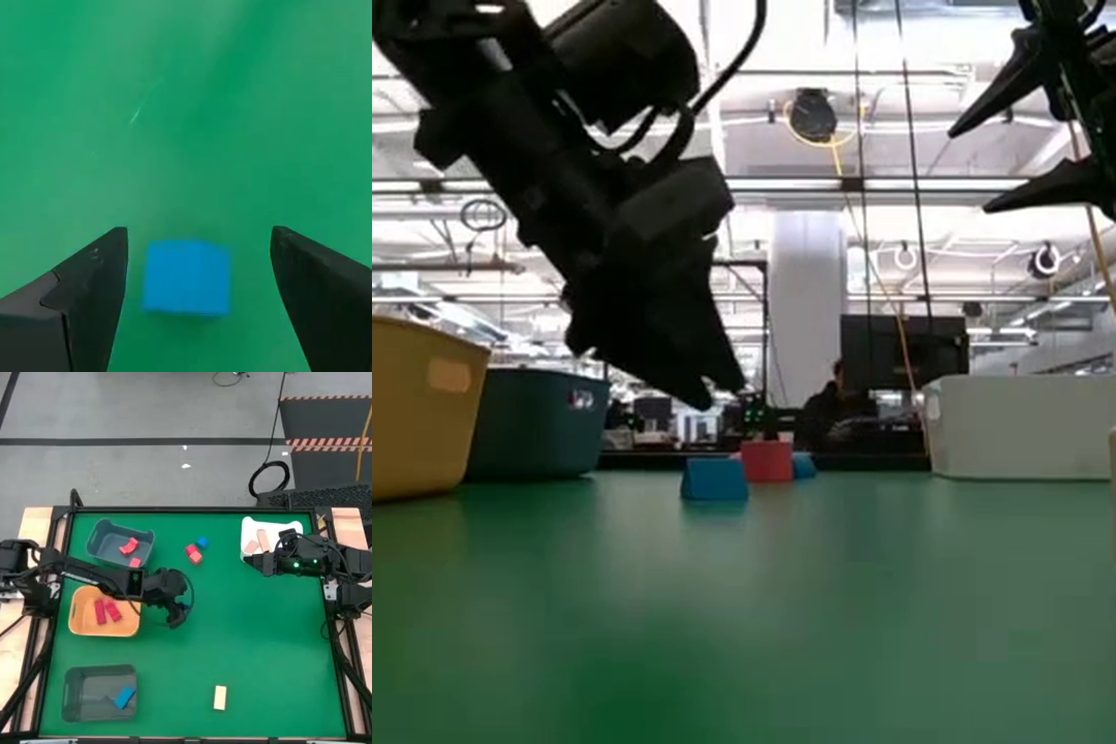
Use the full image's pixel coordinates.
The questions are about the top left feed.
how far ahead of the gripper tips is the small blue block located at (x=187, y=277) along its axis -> 1.9 cm.
